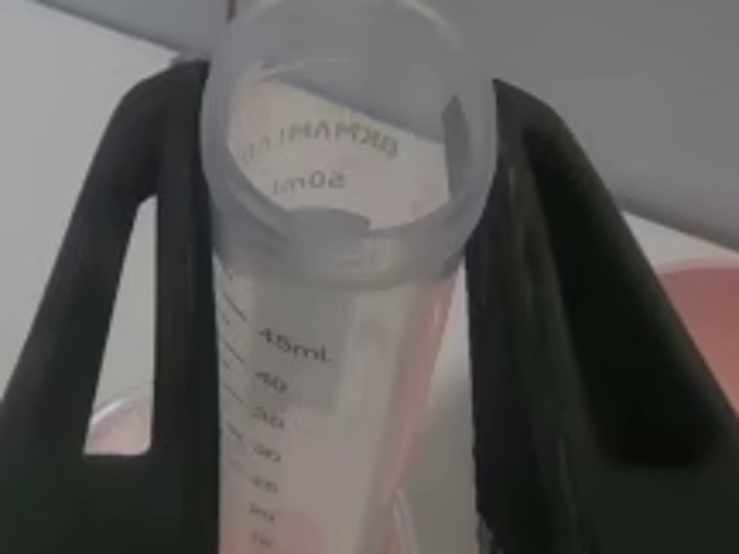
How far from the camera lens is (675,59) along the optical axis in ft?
1.176

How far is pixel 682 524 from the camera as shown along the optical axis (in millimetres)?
80

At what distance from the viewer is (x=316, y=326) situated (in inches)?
4.62

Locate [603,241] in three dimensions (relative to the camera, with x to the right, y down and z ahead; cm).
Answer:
(2.0, -0.3, 10.2)

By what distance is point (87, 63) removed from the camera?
43.3cm

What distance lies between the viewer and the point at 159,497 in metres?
0.079

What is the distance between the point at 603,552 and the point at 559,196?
39 millimetres

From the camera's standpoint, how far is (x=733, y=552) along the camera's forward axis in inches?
3.10

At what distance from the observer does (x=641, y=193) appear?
0.411 m

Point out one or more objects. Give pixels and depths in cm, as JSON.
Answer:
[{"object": "tube", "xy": [330, 353], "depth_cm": 12.2}]

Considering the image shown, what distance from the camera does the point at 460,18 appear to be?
1.234ft

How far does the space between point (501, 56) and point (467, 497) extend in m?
0.146

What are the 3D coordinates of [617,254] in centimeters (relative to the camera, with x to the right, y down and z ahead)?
(2.1, -0.2, 10.0)
